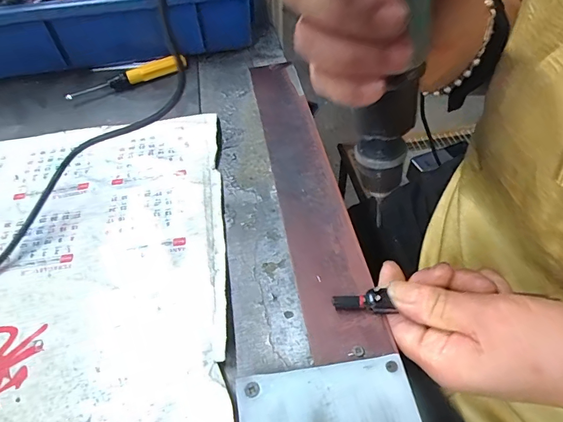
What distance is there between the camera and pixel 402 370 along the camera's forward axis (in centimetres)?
22.2

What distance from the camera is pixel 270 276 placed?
275mm

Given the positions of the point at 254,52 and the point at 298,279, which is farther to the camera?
the point at 254,52

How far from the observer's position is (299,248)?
28.7cm

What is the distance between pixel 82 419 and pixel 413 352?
18.9 cm

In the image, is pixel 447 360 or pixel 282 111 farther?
pixel 282 111

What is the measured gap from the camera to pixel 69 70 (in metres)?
0.45

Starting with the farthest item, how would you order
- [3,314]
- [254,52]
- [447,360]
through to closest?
[254,52]
[3,314]
[447,360]

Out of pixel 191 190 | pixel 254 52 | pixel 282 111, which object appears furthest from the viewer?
pixel 254 52

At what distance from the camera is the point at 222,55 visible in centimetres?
45.3

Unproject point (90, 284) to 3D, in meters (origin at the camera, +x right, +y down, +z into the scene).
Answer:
(-0.132, 0.051, 0.275)

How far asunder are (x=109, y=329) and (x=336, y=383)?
14.6 centimetres

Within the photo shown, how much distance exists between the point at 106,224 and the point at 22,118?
194 mm

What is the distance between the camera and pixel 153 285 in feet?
0.89

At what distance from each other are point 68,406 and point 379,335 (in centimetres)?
18.5

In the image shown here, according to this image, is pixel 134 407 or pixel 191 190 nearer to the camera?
pixel 134 407

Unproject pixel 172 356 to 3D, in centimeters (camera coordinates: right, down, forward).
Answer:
(-6.6, 8.8, 24.2)

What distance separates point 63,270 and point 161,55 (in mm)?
271

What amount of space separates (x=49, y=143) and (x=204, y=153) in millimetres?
152

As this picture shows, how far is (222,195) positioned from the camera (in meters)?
0.32

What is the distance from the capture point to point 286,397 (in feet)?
0.71

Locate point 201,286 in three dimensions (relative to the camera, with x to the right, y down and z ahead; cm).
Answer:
(-5.4, 5.1, 27.0)

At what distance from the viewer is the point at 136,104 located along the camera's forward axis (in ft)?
1.34
